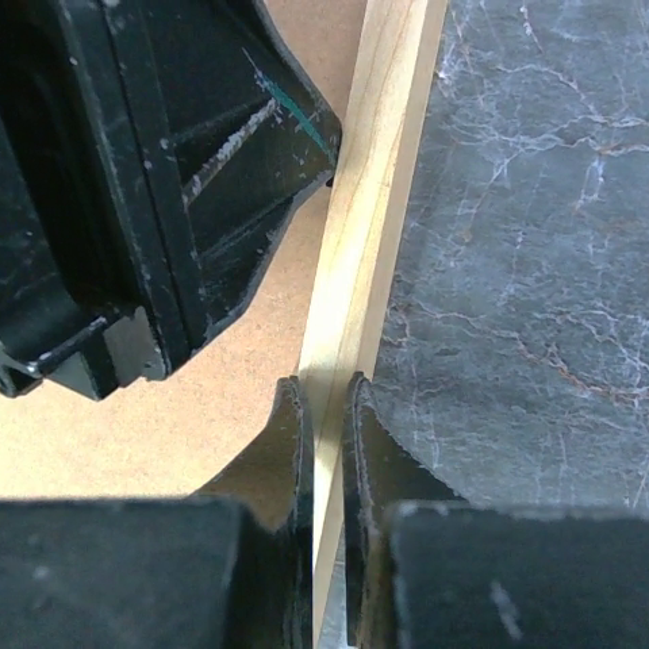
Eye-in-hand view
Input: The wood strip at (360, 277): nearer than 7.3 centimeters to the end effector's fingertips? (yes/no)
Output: yes
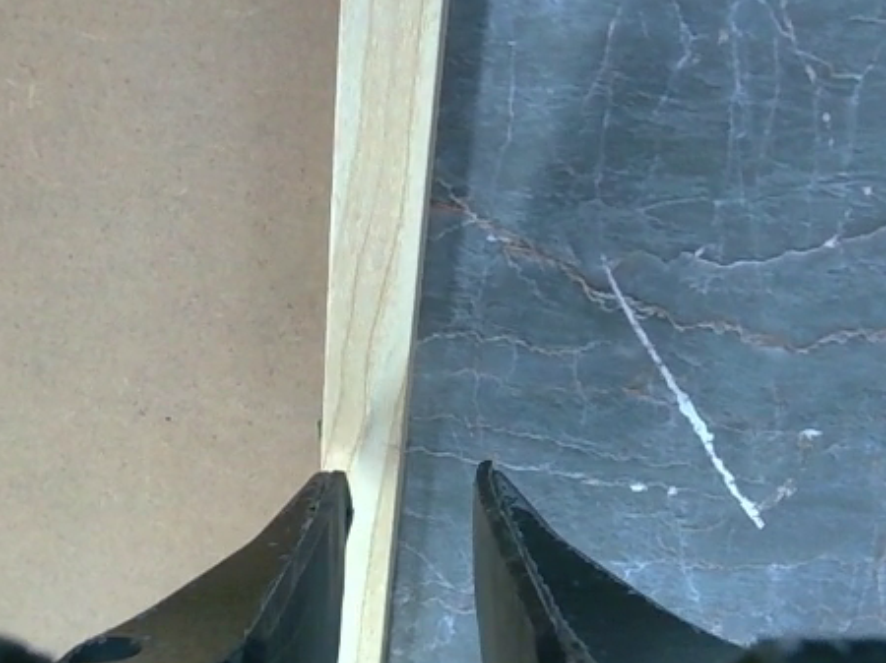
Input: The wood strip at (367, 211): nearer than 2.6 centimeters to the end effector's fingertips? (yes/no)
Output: no
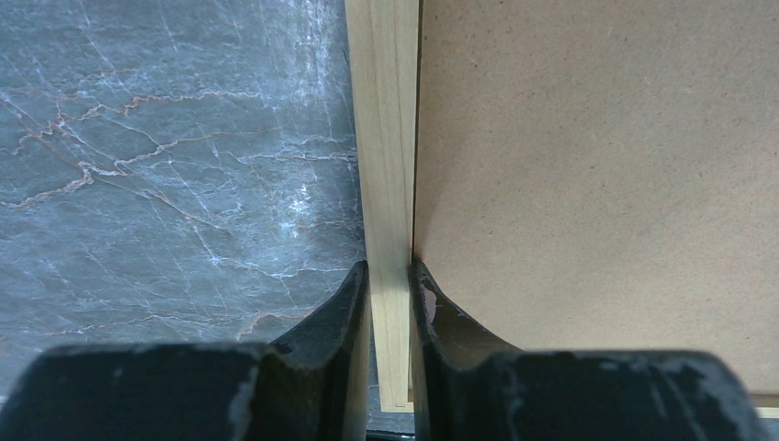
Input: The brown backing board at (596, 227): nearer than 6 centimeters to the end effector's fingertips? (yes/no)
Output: no
